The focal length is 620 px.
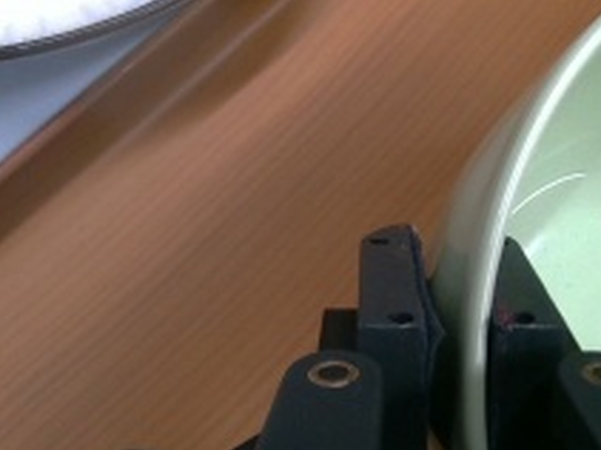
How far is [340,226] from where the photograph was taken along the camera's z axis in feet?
0.602

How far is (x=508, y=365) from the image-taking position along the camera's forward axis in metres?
0.077

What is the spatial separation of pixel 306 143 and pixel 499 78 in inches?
2.83

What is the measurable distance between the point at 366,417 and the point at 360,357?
0.037 ft

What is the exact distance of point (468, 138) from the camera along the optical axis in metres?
0.198

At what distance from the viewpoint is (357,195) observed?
0.187 meters

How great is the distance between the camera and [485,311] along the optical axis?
0.265 ft

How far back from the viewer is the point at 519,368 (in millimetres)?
77

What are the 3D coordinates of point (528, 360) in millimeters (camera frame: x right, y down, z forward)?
(30, 18, 77)

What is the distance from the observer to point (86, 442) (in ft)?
0.547

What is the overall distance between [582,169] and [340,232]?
0.073 meters

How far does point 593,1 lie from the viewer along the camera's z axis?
0.706 feet

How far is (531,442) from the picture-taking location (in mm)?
78

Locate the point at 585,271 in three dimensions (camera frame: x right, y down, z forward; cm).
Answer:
(8.5, 1.4, 17.6)

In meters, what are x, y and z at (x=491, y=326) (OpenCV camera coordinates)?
(0.025, 0.013, 0.079)
